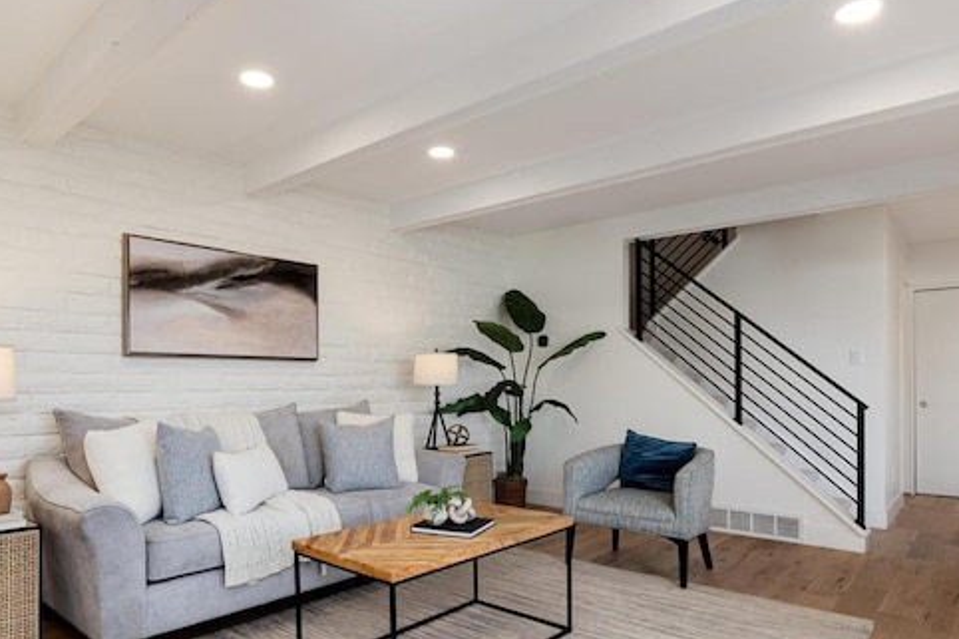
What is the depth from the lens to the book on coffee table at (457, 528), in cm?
267.2
